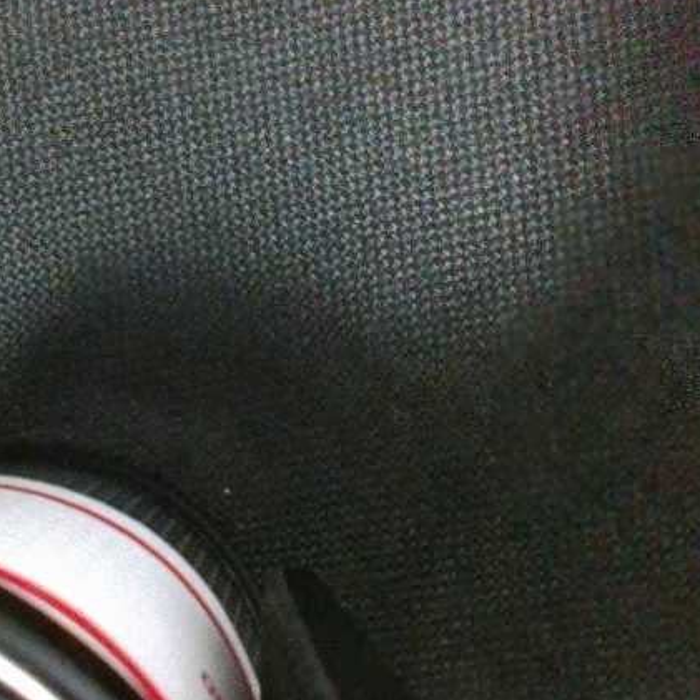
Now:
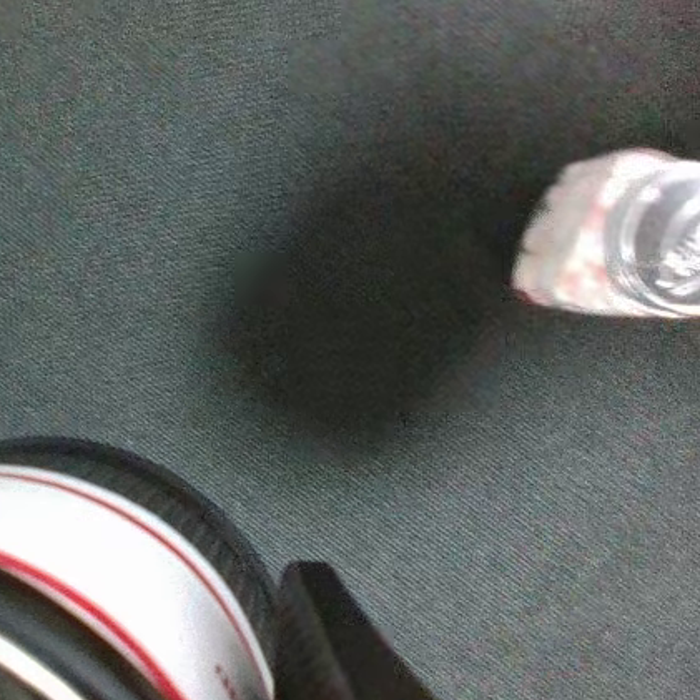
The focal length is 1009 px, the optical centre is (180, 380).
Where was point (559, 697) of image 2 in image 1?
out of view
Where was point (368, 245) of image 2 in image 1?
out of view
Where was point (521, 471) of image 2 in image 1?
out of view
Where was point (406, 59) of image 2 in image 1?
out of view
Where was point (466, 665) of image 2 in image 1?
out of view
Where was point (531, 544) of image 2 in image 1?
out of view
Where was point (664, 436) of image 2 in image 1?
out of view
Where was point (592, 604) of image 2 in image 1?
out of view
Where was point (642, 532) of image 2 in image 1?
out of view
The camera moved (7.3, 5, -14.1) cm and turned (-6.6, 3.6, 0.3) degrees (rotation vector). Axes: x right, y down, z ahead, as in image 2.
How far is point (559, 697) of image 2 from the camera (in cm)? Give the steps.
Same point in image 1: out of view, so can't triangulate
Estimated depth ≈ 30.8 cm
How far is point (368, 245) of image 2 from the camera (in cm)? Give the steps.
Same point in image 1: out of view, so can't triangulate
Estimated depth ≈ 29.7 cm
